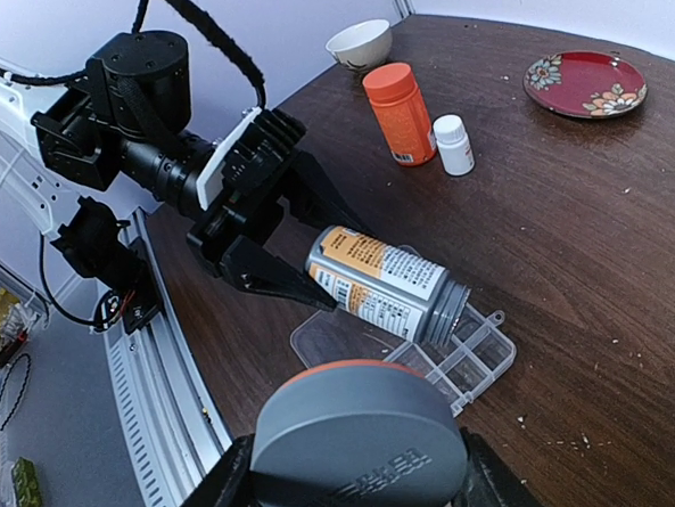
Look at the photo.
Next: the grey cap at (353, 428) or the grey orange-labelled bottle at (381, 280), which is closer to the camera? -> The grey cap.
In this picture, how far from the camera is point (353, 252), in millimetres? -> 241 mm.
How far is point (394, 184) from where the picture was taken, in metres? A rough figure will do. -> 0.42 m.
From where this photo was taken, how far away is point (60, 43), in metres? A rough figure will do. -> 0.46 m.
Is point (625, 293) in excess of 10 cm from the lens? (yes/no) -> Yes.
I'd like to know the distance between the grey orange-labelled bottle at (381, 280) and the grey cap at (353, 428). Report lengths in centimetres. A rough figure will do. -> 16 cm.
